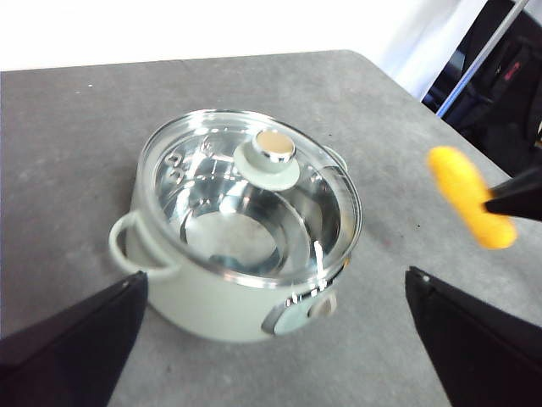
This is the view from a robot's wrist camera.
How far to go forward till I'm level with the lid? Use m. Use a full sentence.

Along where the gripper points, the separation between its tips and the lid is 0.375 metres.

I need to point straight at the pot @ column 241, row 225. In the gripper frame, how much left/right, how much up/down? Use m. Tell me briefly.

Shift 0.049 metres to the left and 0.142 metres down.

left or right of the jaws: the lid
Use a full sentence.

Compared with the jaws, the lid is off to the left.

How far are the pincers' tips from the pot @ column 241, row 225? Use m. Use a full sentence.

The pot is located 0.402 metres from the end effector's fingertips.

